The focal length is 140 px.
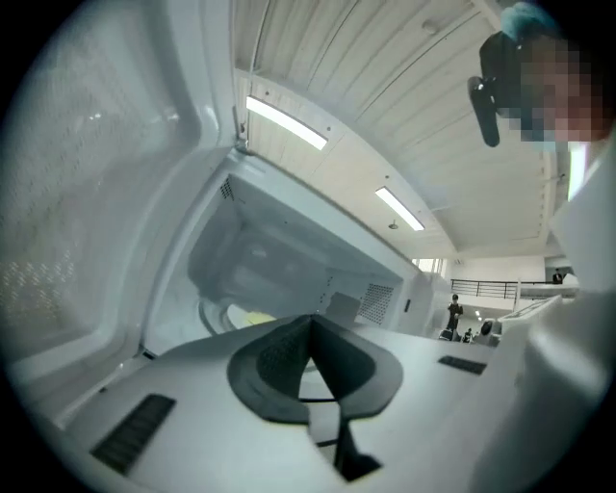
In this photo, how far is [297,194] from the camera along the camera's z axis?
13.6 cm

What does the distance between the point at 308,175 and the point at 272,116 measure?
141.3 cm

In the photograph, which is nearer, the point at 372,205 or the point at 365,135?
the point at 365,135

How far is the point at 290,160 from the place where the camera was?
7.938 ft

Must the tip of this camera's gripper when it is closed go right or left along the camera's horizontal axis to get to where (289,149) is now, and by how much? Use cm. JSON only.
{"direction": "left", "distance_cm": 33.6}

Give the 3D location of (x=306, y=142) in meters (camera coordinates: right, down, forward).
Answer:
(-0.032, -1.542, 1.904)

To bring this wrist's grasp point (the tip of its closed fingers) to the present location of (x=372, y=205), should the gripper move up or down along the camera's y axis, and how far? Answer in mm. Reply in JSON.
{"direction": "up", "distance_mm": 829}

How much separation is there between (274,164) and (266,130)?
29.94 inches

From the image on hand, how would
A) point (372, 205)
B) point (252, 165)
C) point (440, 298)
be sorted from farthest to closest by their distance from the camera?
1. point (372, 205)
2. point (440, 298)
3. point (252, 165)

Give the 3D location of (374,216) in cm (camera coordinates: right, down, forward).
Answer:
(143.5, -62.4, 295.4)

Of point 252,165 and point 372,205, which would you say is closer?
point 252,165

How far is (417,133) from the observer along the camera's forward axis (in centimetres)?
110.8

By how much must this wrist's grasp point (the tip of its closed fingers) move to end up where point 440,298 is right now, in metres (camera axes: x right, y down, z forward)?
(0.195, 0.029, 0.061)

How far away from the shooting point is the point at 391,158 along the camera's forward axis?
151.3 centimetres

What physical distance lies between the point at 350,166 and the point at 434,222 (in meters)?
1.763

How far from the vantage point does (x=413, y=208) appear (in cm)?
219.2

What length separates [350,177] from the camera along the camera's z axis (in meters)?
2.252

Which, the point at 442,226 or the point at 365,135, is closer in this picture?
the point at 365,135

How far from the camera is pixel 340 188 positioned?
2627 millimetres

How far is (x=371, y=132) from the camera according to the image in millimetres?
1378

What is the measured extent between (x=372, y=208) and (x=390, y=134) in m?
1.585

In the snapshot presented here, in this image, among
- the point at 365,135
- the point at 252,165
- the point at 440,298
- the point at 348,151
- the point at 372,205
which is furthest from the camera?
the point at 372,205

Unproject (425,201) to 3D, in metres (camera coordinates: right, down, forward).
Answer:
(1.751, -0.646, 1.775)

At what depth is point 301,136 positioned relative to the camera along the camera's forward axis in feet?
4.847

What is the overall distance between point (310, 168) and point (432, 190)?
2022 millimetres

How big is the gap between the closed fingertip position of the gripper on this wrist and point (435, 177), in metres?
2.348

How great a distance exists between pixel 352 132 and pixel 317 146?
45.0 cm
